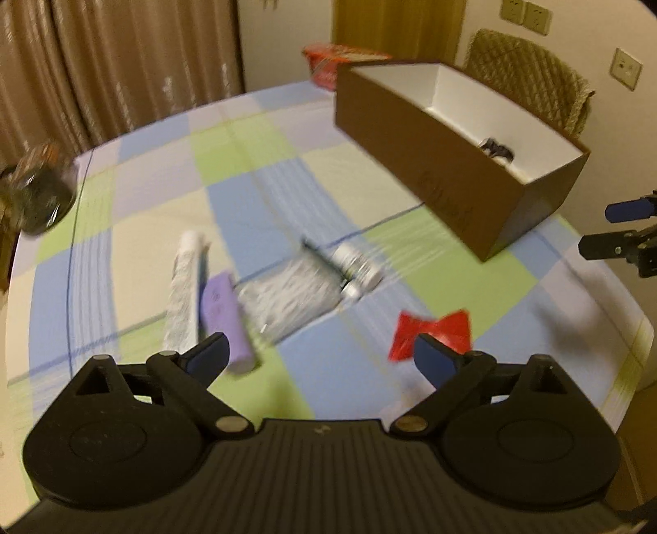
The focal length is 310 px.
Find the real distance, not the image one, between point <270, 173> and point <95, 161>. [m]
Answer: 0.376 metres
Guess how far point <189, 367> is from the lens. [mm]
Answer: 98 millimetres
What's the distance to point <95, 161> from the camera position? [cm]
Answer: 44.8 centimetres
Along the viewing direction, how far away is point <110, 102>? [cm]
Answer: 101.9 centimetres
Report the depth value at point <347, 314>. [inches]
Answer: 11.1 inches
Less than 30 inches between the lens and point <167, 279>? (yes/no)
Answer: yes
